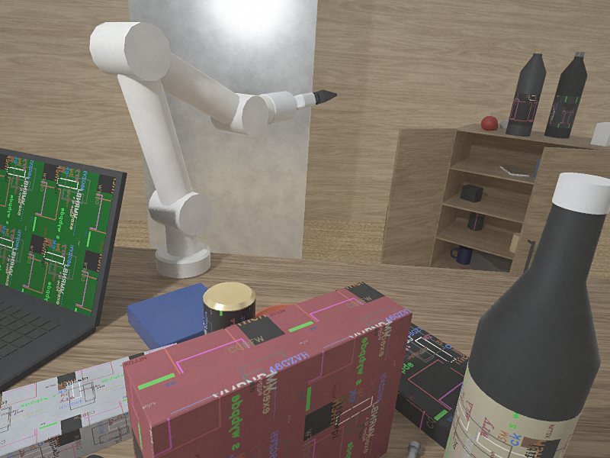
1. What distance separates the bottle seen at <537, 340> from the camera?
0.255 m
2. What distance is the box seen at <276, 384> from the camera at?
0.273 m
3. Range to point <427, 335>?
0.553 m
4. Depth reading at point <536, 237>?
1.470 m
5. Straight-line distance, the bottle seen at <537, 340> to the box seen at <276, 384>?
0.169 m
